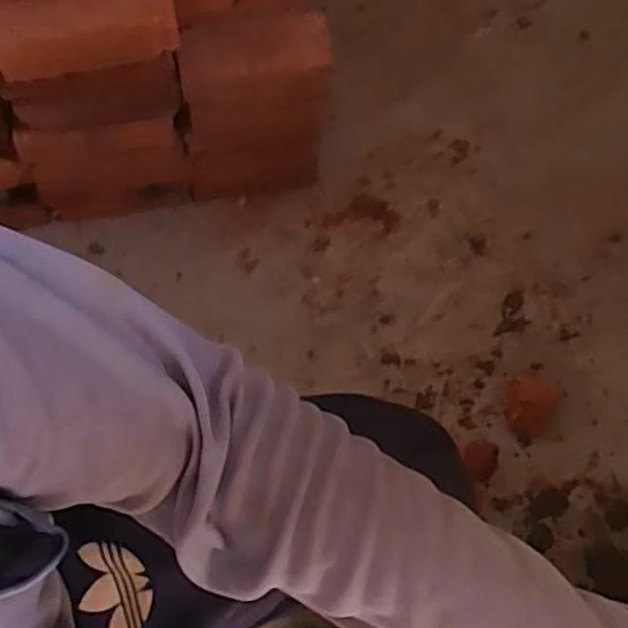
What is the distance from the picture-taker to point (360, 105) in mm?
979

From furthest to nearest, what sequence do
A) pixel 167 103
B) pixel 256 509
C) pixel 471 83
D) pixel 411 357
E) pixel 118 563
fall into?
pixel 471 83, pixel 411 357, pixel 167 103, pixel 118 563, pixel 256 509

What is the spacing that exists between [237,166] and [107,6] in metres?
0.266

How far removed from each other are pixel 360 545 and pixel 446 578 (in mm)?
40

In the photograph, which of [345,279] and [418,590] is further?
[345,279]

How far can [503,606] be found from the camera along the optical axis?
277mm

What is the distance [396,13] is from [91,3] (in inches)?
22.63

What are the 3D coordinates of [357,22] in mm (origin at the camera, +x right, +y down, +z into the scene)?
(62, -416, 1002)

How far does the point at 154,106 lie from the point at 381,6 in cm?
48.3

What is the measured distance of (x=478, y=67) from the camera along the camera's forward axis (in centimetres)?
104.2

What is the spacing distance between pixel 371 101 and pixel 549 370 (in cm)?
44.2

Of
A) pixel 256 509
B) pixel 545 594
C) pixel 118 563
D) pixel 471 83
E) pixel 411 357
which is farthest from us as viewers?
pixel 471 83

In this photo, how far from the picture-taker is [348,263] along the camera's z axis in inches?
34.50

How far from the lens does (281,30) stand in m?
0.693

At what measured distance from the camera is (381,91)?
100.1 cm

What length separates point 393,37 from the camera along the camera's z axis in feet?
3.361

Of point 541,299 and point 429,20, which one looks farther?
point 429,20

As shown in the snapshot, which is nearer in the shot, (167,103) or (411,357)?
(167,103)

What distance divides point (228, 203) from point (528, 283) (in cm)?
39.4

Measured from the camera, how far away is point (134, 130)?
2.327 feet

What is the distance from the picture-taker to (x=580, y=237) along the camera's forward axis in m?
0.933

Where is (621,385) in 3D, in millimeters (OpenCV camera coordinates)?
(374, 87, 853)

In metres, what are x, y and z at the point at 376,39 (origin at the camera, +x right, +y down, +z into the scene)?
(0.091, -0.396, 1.011)
